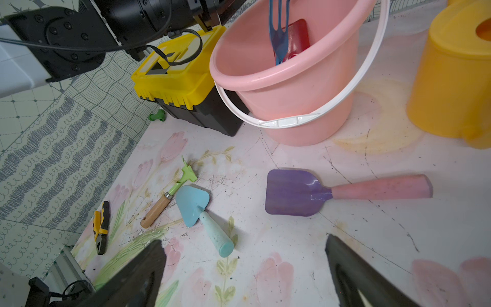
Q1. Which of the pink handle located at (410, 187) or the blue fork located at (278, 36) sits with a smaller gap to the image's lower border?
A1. The pink handle.

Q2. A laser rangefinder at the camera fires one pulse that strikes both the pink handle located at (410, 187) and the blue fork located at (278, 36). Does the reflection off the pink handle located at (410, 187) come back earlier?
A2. Yes.

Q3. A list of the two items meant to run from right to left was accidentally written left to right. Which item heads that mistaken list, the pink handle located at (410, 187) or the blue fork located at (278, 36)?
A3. The blue fork.

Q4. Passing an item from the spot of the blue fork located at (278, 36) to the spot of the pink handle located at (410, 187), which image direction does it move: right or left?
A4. Right.

